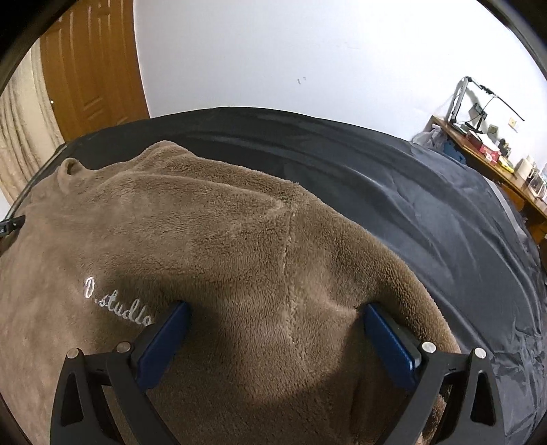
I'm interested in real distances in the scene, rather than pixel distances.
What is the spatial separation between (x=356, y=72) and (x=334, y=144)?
120.6 cm

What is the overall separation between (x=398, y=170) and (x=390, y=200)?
0.06 metres

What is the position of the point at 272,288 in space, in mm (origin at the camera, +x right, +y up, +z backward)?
(-2, -25, -103)

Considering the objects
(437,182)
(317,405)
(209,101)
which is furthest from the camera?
(209,101)

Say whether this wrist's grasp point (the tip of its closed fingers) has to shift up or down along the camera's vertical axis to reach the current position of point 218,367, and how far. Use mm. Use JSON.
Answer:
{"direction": "down", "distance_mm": 31}

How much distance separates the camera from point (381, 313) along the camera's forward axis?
0.09 m

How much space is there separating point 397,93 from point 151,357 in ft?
5.16

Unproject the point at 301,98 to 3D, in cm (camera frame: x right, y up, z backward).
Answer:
(16.1, 91.2, -115.3)

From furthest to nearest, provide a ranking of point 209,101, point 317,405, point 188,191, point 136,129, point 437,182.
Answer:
point 209,101 > point 136,129 > point 437,182 > point 188,191 > point 317,405

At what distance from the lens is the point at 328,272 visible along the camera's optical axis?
0.365 feet

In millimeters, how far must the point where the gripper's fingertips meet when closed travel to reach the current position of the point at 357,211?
105

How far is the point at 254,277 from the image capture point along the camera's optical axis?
0.11 metres

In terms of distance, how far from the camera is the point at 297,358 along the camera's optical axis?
0.300 ft

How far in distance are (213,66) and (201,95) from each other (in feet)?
0.81

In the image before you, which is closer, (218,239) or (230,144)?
(218,239)

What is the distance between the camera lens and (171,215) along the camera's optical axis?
0.13m

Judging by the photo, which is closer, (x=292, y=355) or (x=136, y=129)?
(x=292, y=355)

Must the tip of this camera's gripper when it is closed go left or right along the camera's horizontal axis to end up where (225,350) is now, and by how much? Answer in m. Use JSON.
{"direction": "left", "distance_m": 0.027}

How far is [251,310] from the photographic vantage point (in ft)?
0.33

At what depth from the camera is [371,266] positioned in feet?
0.34

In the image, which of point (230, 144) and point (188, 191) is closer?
point (188, 191)

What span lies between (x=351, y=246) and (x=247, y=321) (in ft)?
0.23

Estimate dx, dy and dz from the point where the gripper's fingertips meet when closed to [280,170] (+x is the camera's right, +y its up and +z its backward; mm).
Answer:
(3, 104, -76)

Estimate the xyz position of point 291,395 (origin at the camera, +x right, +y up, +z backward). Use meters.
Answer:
(0.008, -0.080, -0.085)

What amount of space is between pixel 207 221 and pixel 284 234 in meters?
0.05

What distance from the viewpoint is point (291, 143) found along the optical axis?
0.24 meters

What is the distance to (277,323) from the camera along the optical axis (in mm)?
96
